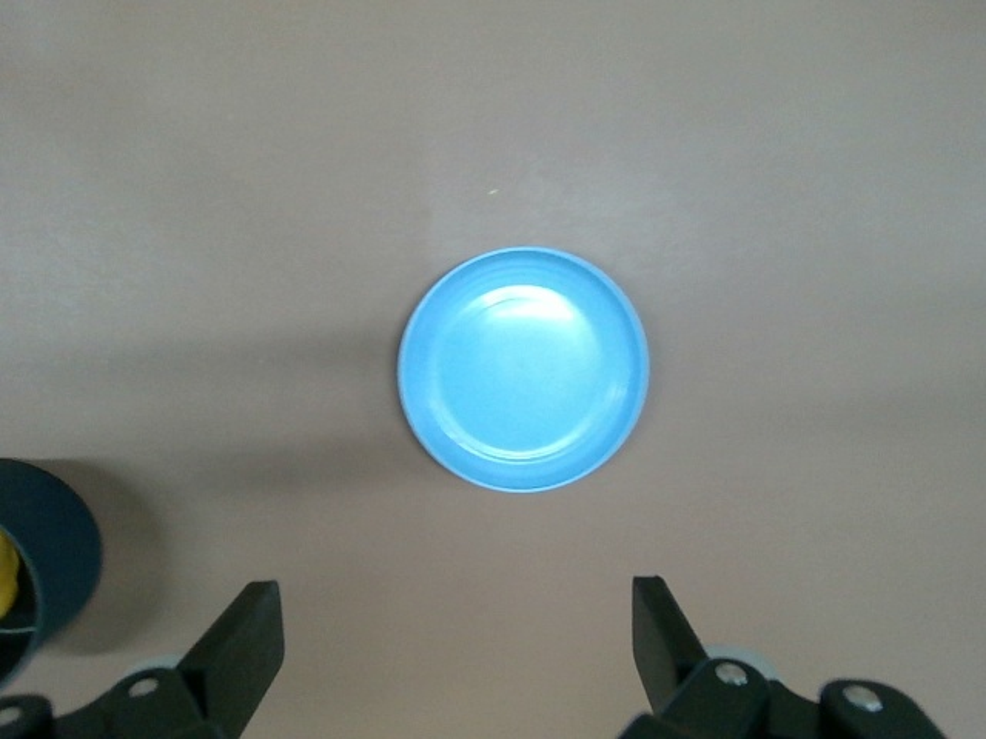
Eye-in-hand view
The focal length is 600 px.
fingers-to-plate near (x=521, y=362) vertical offset, tool frame: up: 0.030 m
hand lateral shift for the plate: right: 0.034 m
the plate ahead of fingertips along the gripper's pointing direction: 0.326 m
